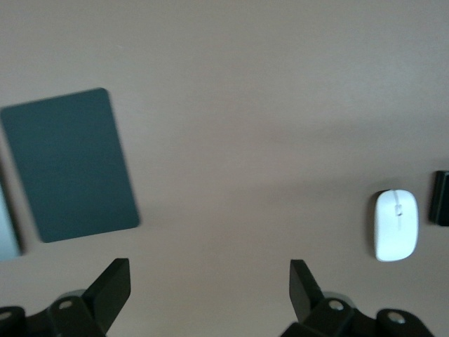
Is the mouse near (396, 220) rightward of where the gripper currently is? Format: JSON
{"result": true}
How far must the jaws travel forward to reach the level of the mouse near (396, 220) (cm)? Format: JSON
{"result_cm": 22.5}
